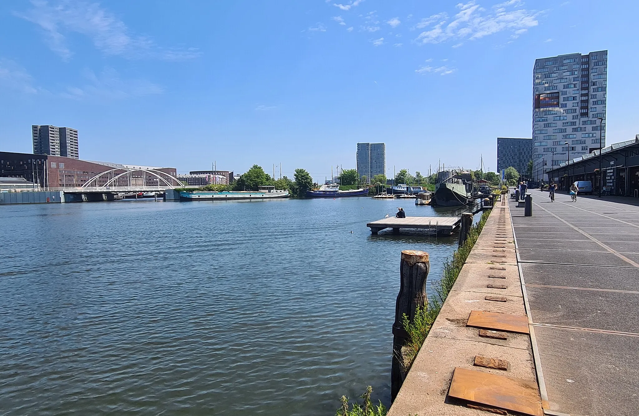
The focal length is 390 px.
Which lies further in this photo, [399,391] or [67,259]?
[67,259]

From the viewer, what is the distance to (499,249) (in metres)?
12.6

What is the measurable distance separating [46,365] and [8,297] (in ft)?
25.7

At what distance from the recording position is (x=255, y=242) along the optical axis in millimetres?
28938

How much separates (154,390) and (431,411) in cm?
624

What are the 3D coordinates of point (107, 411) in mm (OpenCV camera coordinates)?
(-3916, 3758, 7277)

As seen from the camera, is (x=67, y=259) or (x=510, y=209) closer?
(x=67, y=259)

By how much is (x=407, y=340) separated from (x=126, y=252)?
74.4 ft

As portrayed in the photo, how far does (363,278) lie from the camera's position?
1625 centimetres

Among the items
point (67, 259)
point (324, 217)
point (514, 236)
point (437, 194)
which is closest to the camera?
point (514, 236)

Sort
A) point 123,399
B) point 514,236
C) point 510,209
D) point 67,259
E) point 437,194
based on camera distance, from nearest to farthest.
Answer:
point 123,399, point 514,236, point 67,259, point 510,209, point 437,194

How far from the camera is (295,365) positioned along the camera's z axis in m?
8.65

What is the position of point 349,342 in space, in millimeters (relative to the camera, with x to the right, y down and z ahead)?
(737, 3301, 9664)

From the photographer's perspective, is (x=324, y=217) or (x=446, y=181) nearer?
(x=324, y=217)

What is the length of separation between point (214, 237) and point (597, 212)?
1083 inches

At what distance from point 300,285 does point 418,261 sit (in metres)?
8.94

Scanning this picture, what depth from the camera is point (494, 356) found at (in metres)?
4.81

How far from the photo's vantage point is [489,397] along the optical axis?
12.7 feet

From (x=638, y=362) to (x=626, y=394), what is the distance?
37.1 inches

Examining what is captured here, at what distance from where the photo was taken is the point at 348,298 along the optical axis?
43.6ft

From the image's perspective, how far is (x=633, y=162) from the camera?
125ft

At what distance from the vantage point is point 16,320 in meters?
12.2

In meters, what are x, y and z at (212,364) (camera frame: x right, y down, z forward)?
(-2.40, 3.50, 8.85)
